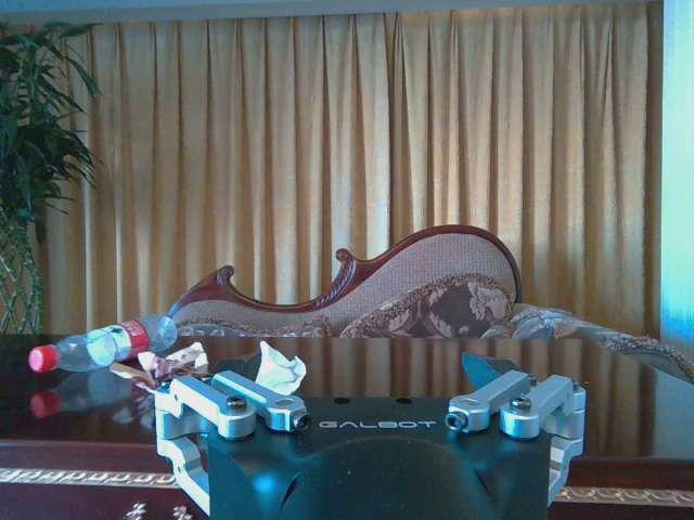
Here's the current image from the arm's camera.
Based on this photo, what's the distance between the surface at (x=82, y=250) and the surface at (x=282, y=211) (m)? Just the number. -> 1.28
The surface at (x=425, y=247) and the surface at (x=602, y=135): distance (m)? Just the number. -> 1.41
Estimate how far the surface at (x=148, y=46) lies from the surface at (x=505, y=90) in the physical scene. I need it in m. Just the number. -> 2.16
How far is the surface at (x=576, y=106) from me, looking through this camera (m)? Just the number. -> 2.45
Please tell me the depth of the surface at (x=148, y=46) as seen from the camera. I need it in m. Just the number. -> 2.55
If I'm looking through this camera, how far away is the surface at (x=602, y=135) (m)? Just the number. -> 2.46
